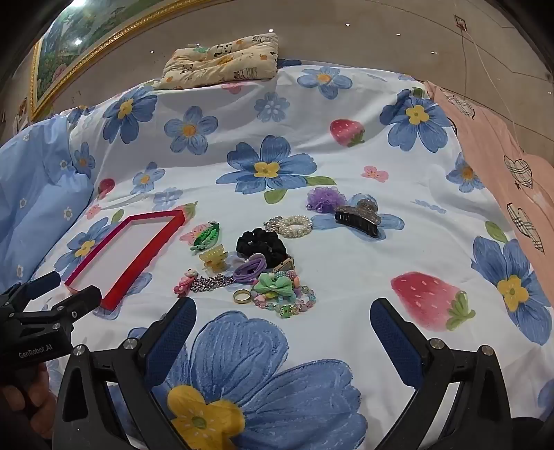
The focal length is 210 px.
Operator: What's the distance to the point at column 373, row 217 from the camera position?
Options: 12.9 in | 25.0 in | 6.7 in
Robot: 12.9 in
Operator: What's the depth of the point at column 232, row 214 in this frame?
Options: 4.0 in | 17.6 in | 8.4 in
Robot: 17.6 in
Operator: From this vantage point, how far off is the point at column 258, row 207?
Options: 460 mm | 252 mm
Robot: 460 mm
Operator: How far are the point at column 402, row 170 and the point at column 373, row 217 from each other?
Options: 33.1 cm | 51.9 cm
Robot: 33.1 cm
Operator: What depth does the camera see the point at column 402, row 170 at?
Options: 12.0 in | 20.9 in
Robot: 20.9 in
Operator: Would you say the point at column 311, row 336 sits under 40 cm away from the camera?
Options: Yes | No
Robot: Yes
